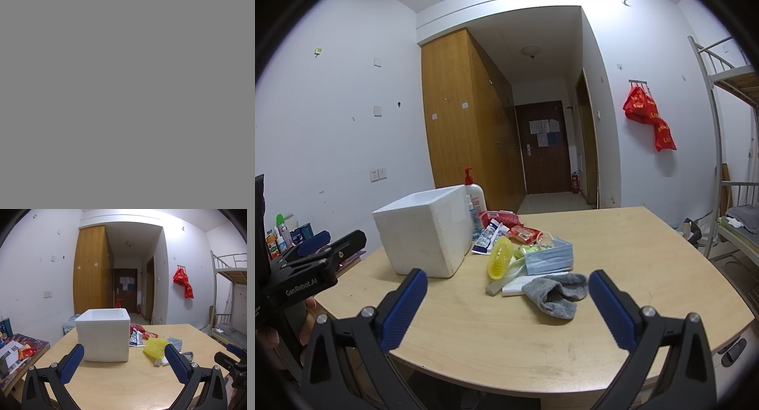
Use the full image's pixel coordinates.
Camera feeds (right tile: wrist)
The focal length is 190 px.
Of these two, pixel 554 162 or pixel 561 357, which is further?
pixel 554 162

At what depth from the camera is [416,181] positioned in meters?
1.68

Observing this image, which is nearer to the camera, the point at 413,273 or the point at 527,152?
the point at 413,273

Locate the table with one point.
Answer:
(649, 239)

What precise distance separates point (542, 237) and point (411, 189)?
59.01 inches

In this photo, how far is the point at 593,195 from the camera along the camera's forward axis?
2.95 m

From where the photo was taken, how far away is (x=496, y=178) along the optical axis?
87.65 inches

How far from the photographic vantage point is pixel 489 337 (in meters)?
0.22

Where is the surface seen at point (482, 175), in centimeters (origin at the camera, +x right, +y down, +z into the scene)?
(-24.5, -37.7, 184.6)

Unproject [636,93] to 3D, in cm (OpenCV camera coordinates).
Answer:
(109.6, -103.4, 112.5)

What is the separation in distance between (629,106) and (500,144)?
1.74m

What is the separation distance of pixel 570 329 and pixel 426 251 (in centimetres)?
29.3

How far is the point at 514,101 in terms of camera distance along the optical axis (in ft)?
12.38

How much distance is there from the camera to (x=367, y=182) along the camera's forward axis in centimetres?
110.5

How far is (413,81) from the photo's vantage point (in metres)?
1.49

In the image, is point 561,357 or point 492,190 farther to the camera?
point 492,190

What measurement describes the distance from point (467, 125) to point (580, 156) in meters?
2.37

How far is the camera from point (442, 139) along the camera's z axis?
1.80m

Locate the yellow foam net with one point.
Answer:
(498,263)
